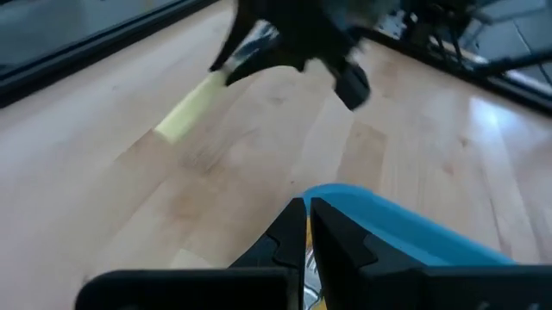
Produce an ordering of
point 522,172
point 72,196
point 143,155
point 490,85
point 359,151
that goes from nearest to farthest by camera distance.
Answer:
point 72,196, point 143,155, point 359,151, point 522,172, point 490,85

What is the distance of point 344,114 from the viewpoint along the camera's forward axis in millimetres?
377

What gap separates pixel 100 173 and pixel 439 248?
31.3 cm

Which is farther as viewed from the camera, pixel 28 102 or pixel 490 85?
pixel 490 85

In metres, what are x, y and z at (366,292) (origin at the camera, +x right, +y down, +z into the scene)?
(0.017, 0.026, 0.054)

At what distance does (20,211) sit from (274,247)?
0.229 meters

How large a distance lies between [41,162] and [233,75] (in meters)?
0.174

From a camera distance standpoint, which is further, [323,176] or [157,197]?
[323,176]

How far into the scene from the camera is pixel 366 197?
0.263m

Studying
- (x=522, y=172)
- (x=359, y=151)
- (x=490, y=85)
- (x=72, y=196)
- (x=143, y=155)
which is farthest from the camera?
(x=490, y=85)

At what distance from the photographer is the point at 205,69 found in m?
0.365

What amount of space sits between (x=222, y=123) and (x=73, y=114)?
0.143 metres

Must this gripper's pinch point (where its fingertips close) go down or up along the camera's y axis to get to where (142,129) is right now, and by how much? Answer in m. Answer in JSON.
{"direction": "up", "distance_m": 0.047}

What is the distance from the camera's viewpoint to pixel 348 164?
1.037ft

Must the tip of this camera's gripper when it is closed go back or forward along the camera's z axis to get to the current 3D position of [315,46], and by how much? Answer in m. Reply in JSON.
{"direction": "forward", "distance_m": 0.049}

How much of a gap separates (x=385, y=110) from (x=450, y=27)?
0.291m

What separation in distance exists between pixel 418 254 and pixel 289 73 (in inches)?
11.24

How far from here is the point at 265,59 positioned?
8.96 inches

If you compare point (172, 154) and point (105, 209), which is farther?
point (172, 154)

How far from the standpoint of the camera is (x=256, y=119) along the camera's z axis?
1.072ft

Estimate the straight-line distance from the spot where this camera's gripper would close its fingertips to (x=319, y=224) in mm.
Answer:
23

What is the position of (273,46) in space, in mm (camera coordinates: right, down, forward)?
(-3, -86, 216)

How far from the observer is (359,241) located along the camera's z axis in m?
0.069

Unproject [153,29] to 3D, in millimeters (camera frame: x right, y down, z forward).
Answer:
(-175, -181, 389)

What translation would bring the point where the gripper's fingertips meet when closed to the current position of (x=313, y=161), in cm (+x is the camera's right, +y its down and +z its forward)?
(2.9, -1.5, 19.6)

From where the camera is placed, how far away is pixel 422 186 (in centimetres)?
32.3

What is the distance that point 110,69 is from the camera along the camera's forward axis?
321 millimetres
